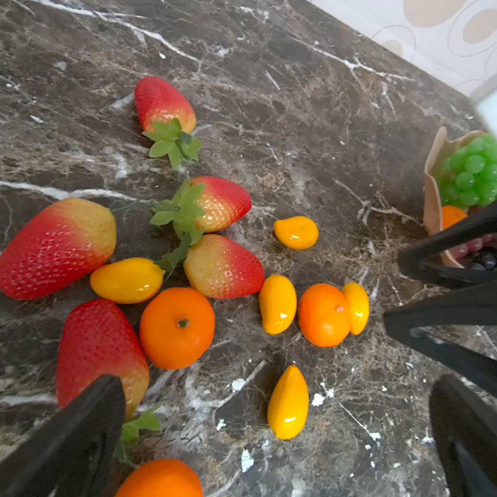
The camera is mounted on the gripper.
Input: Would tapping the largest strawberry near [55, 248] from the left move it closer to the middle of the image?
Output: yes
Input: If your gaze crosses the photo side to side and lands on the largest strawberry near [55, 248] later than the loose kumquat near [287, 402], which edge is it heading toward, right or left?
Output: left
